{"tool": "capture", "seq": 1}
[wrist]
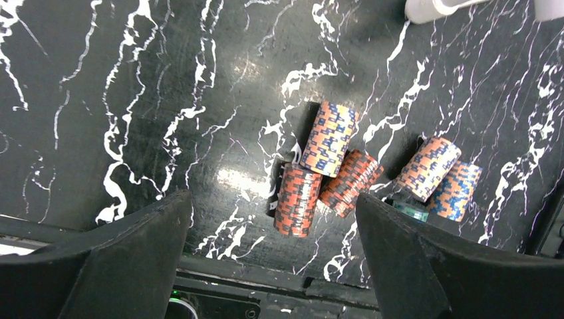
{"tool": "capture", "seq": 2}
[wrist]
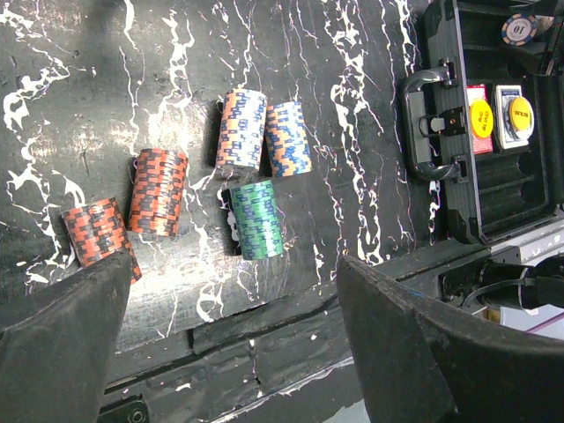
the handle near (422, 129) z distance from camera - 48.3 cm
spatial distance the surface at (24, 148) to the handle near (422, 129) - 42.6 cm
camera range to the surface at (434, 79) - 48.9 cm
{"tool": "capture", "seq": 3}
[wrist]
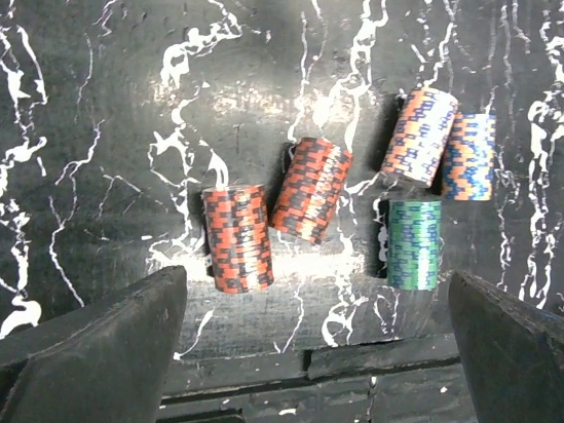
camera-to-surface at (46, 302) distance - 28.9 cm
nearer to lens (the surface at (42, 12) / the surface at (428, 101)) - the surface at (42, 12)
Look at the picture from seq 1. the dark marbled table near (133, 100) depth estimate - 26.3 cm
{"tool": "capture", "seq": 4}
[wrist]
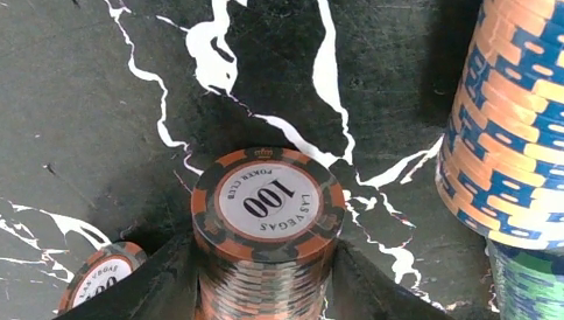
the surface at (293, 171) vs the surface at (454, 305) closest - the surface at (293, 171)
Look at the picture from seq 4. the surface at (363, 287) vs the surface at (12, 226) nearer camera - the surface at (363, 287)
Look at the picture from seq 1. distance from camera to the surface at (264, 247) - 32.4 cm
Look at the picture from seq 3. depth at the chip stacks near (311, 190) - 29.4 cm
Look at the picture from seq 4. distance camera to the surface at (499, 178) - 10.3 cm
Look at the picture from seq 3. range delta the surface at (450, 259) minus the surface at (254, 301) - 5.0 cm
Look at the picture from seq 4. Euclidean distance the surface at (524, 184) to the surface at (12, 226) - 16.0 cm
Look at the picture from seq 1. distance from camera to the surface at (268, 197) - 31.3 cm
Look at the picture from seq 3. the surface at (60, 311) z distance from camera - 29.1 cm
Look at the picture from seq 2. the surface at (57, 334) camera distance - 8.4 cm
